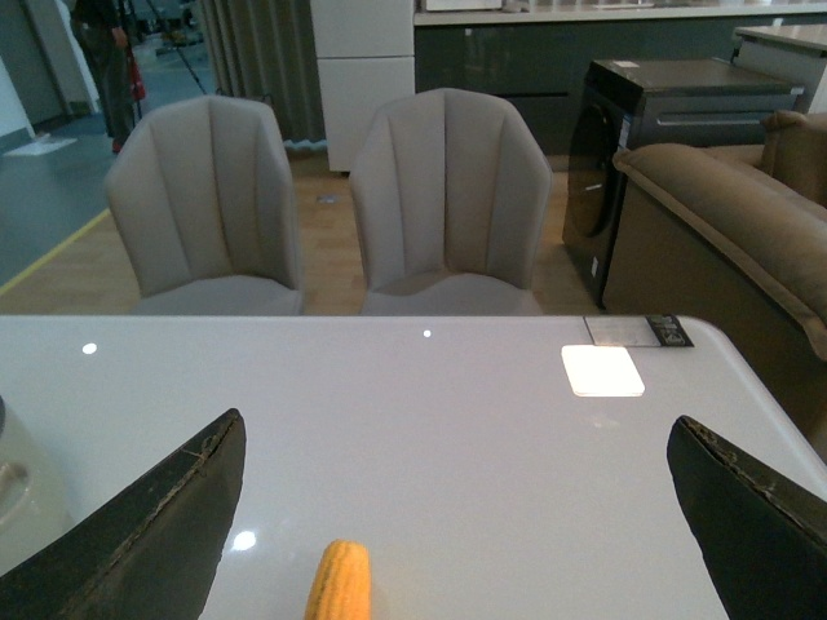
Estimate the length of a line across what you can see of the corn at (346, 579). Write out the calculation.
True size ≈ 4.2 cm
Edge pixels: (314, 579), (370, 579)
Apparent size = 370 − 314 = 56 px
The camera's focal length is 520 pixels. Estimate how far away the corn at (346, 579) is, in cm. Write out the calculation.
Depth = focal length × true size / apparent size = 520 × 4.2 / 56 = 39.0 cm
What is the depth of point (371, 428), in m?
0.587
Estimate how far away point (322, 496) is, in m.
0.504
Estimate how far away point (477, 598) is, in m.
0.415
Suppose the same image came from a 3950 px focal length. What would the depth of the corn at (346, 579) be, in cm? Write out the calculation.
Depth = focal length × true size / apparent size = 3950 × 4.2 / 56 = 296.2 cm
